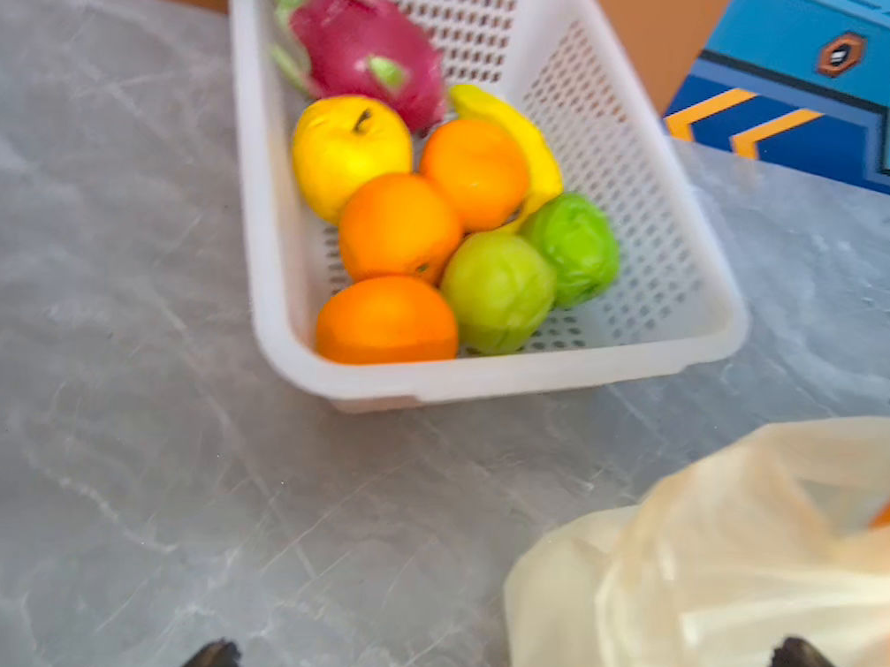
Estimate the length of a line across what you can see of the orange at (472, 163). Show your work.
Real size ≈ 7.4 cm
Endpoints: (443, 125), (512, 214)
Size in pixels = √((512 - 443)² + (214 - 125)²) = 113 px
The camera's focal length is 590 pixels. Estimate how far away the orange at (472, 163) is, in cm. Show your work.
Depth = focal length · real size / size in pixels = 590 · 7.4 / 113 = 38.6 cm
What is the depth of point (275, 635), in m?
0.280
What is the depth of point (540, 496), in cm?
36.0
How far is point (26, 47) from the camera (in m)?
0.405
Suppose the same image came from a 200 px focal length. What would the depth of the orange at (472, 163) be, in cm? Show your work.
Depth = focal length · real size / size in pixels = 200 · 7.4 / 113 = 13.1 cm
